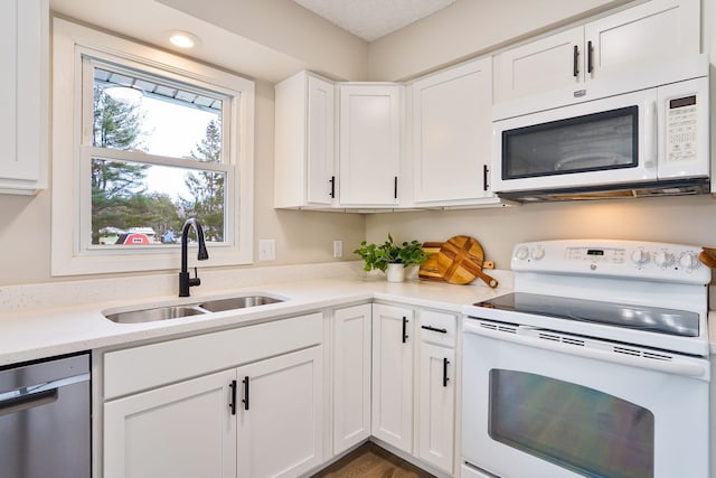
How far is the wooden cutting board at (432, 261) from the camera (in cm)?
244.7
